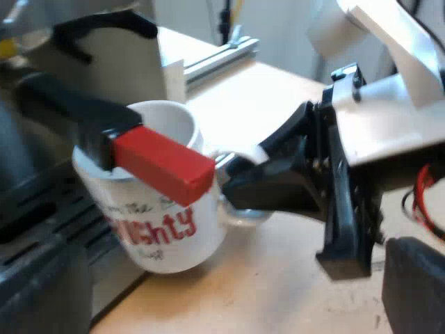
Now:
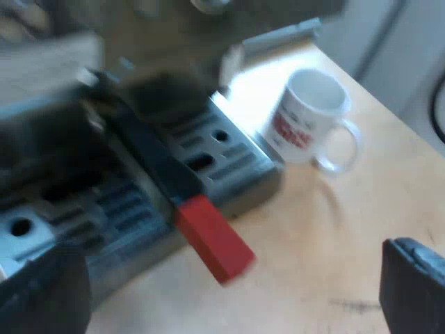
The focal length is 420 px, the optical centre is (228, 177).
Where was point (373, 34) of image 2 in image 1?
hidden
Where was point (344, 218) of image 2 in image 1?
hidden
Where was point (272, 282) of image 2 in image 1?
[315, 294]
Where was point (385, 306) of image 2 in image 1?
on the gripper
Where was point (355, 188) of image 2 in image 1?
hidden
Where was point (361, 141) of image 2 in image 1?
hidden
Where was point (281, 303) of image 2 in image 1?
[333, 313]
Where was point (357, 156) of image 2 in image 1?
hidden
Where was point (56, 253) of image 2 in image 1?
on the gripper
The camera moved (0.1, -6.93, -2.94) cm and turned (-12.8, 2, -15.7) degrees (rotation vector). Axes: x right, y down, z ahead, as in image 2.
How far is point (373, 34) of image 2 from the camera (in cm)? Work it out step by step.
In image 1: hidden, so can't triangulate
Depth ≈ 146.3 cm
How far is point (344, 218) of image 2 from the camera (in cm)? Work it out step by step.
In image 1: hidden, so can't triangulate
Depth ≈ 49.1 cm
